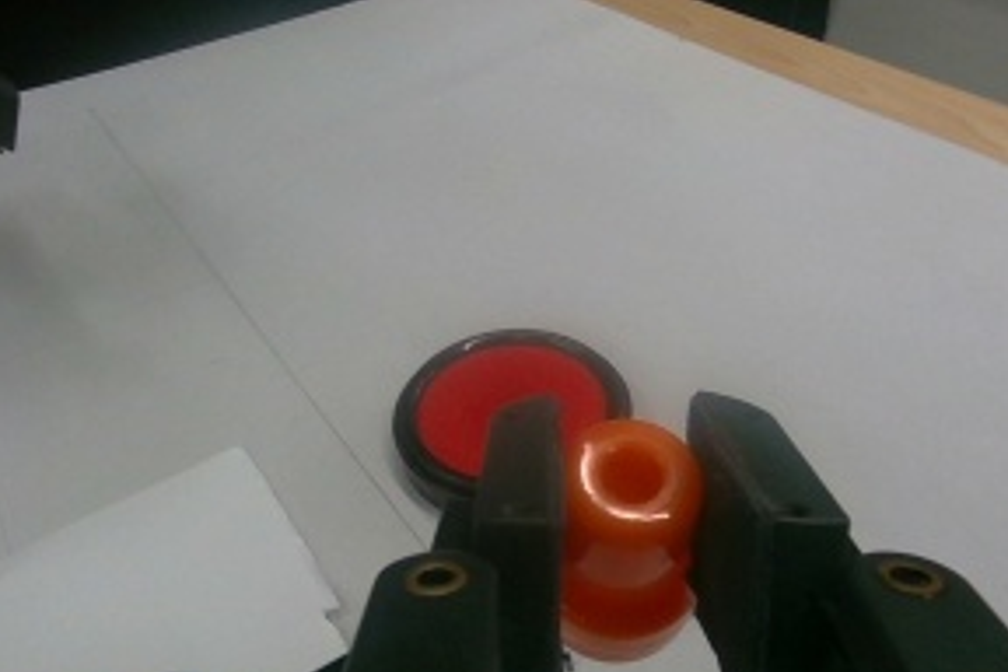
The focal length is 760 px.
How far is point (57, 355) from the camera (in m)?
0.27
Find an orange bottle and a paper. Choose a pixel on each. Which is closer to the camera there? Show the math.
Orange bottle: at (635, 484), depth ≈ 9.4 cm
Paper: at (176, 586), depth ≈ 19.9 cm
Comparison: 9.4 < 19.9
Closer: orange bottle
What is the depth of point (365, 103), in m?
0.40
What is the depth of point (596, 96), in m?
0.39
